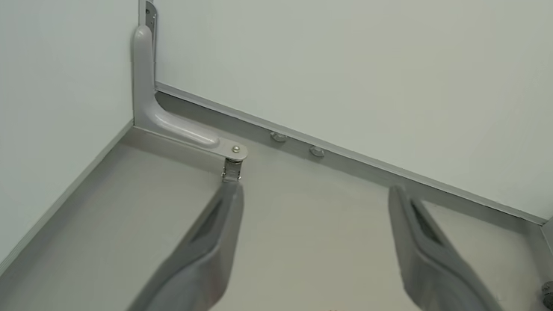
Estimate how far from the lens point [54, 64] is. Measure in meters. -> 0.417 m
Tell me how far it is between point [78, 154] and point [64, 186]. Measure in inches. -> 1.9 in
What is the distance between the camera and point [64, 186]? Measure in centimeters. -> 52.4 cm
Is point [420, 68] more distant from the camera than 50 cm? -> Yep
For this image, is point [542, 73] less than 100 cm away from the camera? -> Yep
